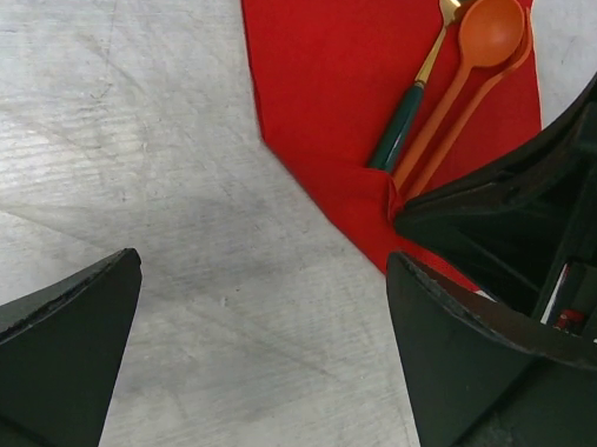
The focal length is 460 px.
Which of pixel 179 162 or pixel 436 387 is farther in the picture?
pixel 179 162

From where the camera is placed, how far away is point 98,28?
0.673ft

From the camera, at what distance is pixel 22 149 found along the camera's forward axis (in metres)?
0.196

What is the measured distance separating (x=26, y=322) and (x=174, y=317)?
144 millimetres

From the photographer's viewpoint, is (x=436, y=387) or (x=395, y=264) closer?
(x=436, y=387)

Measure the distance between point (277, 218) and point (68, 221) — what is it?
0.101 m

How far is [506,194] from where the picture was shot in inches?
7.08

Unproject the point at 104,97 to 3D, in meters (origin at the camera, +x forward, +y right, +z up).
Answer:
(0.208, -0.090, 0.058)

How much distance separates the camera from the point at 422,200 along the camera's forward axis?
23.8 cm

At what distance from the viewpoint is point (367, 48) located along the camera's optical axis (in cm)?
26.1

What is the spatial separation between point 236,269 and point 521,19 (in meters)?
0.232

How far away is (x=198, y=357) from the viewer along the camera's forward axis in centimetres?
23.2

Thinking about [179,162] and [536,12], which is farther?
[536,12]

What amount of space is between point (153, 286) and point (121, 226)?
0.033 m

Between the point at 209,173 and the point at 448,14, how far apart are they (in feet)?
0.581

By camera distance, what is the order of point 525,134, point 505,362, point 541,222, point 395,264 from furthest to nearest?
point 525,134, point 541,222, point 395,264, point 505,362

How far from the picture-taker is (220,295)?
235 millimetres

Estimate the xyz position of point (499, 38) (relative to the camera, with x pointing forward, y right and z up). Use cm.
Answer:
(28.6, 12.5, 11.5)

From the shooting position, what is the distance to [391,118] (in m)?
0.267

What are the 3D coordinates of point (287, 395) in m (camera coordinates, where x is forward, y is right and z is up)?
(0.253, -0.006, -0.093)

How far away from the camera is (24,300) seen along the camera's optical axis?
0.098 metres

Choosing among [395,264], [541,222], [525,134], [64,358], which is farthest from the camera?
[525,134]

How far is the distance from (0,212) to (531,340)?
20.5 centimetres
